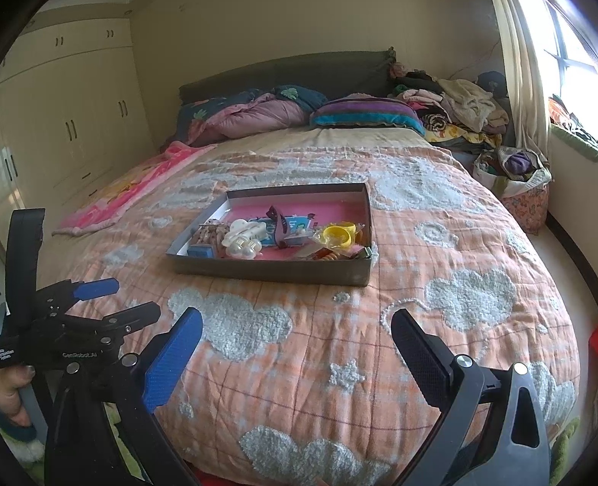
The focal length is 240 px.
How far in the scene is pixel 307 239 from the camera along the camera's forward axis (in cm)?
33.2

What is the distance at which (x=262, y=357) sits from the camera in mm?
223

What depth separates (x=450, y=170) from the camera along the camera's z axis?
1.793 feet

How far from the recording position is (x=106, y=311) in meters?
0.287

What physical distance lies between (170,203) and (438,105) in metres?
1.699

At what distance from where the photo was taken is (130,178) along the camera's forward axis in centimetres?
107.5

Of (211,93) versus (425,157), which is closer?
(425,157)

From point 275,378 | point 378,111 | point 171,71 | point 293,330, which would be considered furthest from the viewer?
point 171,71

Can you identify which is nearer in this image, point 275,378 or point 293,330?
point 275,378

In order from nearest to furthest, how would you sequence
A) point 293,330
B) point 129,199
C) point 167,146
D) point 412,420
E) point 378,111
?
1. point 412,420
2. point 293,330
3. point 129,199
4. point 378,111
5. point 167,146

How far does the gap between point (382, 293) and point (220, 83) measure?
96.72 inches

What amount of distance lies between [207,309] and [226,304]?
29 millimetres

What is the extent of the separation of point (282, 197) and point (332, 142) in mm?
561

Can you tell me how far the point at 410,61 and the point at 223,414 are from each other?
2.470 metres

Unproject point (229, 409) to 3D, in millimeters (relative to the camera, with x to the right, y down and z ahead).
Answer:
(-68, 163, 180)

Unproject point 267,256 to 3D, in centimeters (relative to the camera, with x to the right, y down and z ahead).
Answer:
(-4.7, 2.0, 34.2)

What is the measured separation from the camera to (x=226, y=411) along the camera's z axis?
178 mm

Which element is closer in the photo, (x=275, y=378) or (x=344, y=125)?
(x=275, y=378)

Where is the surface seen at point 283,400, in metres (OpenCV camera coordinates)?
(-0.014, 0.148, 0.183)

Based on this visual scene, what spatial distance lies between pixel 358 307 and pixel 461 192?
0.399 meters

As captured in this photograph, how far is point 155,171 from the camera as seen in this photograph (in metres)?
0.926

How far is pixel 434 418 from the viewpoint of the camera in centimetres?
14.0

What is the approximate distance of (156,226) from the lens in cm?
49.3
